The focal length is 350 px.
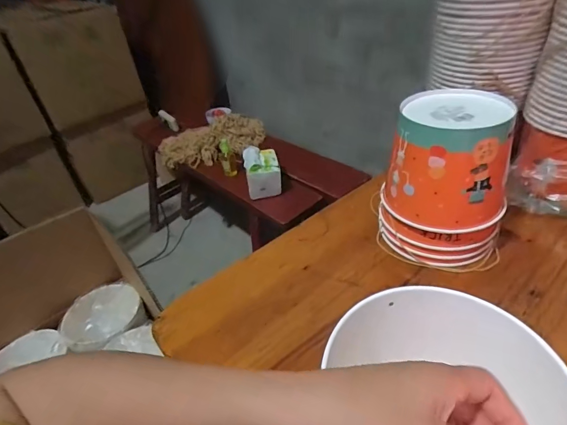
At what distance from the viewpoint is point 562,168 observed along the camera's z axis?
0.500m

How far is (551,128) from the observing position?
0.487 metres

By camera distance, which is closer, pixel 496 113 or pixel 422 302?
pixel 422 302

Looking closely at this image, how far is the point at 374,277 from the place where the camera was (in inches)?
19.21

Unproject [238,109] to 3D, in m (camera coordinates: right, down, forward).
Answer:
(-0.224, -0.510, 1.751)

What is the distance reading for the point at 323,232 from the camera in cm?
56.9

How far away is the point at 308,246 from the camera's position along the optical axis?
0.548 m

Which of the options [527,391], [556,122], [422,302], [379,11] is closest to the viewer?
[527,391]

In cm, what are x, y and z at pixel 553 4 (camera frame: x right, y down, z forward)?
(34.9, -26.9, 45.8)

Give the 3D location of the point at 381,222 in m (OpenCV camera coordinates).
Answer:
(0.149, 0.015, 0.541)

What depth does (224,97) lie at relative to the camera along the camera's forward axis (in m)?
1.702

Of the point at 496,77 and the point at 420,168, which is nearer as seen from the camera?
the point at 420,168

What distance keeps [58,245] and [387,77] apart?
1.085 m

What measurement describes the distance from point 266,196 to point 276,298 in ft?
1.845

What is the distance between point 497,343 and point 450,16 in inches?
18.09

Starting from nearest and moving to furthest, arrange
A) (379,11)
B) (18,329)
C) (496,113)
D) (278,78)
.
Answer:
(496,113) < (18,329) < (379,11) < (278,78)

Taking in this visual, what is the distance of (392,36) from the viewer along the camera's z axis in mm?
1136

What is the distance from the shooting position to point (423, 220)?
45.8 cm

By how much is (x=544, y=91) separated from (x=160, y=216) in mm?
1446

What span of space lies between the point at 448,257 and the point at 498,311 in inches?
8.41

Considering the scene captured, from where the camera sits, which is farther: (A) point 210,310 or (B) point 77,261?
(B) point 77,261

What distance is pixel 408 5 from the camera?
1.073 meters

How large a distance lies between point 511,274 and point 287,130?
1439 millimetres
